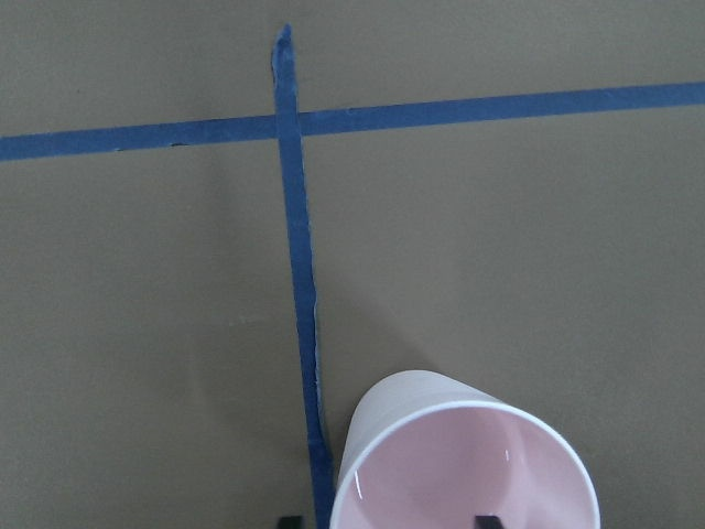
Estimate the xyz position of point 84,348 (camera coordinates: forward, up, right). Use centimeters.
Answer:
(21.7, -3.4, -11.4)

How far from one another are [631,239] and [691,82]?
2.97 inches

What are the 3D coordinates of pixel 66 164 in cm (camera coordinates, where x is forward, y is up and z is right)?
(21.4, 4.3, -12.0)

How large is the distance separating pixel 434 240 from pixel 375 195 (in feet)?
0.11

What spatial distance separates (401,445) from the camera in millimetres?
224

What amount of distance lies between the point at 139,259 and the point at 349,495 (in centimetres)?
13.5

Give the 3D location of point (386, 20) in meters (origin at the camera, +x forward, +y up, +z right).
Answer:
(0.219, 0.106, 0.014)

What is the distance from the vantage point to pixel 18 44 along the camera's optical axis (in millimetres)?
212

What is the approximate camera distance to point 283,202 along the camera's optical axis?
219 mm

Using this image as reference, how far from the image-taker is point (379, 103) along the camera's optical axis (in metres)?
0.22

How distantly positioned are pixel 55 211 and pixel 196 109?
0.239 feet

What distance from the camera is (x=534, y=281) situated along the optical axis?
226mm

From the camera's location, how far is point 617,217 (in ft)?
0.75

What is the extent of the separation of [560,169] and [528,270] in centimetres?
4.7

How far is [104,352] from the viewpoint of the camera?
0.22m

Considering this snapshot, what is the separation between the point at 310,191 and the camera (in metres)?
0.22

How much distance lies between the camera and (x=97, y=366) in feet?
0.71

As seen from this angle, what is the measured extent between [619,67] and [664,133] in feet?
0.12
